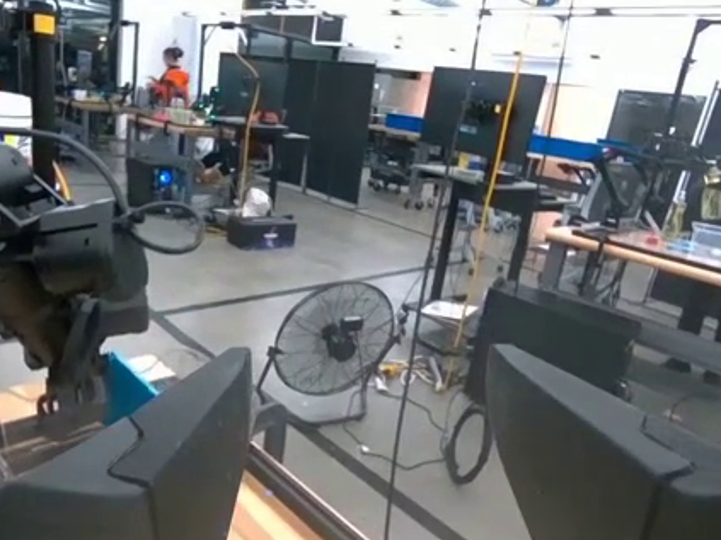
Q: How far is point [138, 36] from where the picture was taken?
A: approx. 5.2 metres
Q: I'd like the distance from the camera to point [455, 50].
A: approx. 5.3 metres
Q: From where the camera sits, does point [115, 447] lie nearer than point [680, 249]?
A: yep
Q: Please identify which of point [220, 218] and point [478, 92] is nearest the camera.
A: point [478, 92]
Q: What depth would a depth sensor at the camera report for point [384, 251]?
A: approx. 4.9 metres
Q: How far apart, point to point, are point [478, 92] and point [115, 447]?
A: approx. 2.8 metres
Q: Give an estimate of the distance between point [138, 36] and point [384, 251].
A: approx. 3.1 metres
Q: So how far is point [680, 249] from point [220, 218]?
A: approx. 3.4 metres
